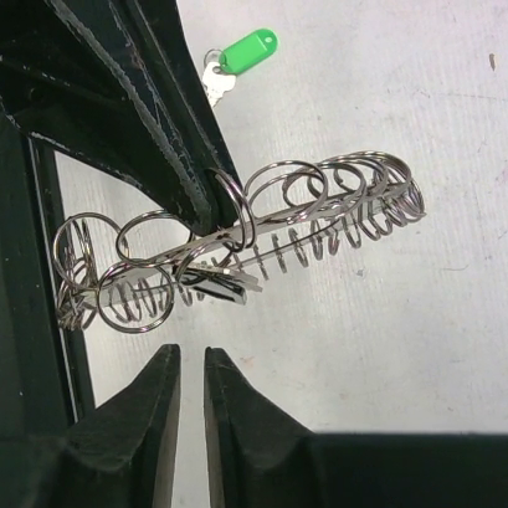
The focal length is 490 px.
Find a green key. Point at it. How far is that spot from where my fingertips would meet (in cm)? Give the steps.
Where the fingertips would meet: at (191, 358), depth ≈ 14.9 cm
Green key: at (257, 46), depth ≈ 37.7 cm
Forward = object depth - fingertip depth = 37.7 - 14.9 = 22.8 cm
Right of the fingertips ≈ 4.7 cm
Down from the fingertips ≈ -21.3 cm
Straight-line distance = √(forward² + right² + down²) = √(22.8² + 4.7² + (-21.3)²) = 31.6 cm
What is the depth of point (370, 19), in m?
0.37
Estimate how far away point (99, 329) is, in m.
0.40
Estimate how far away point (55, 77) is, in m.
0.14
